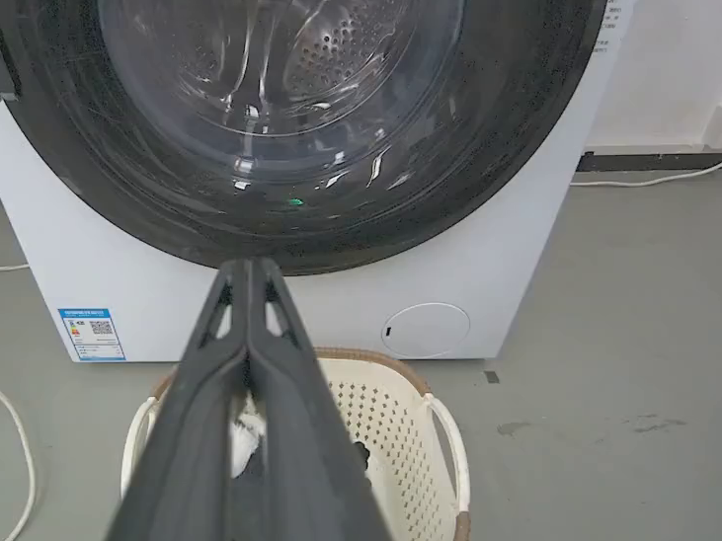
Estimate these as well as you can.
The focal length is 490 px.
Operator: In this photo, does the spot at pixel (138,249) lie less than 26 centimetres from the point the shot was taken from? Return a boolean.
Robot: false
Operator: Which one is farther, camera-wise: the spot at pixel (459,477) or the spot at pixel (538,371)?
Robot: the spot at pixel (538,371)
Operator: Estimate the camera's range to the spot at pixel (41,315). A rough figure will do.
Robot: 74 centimetres
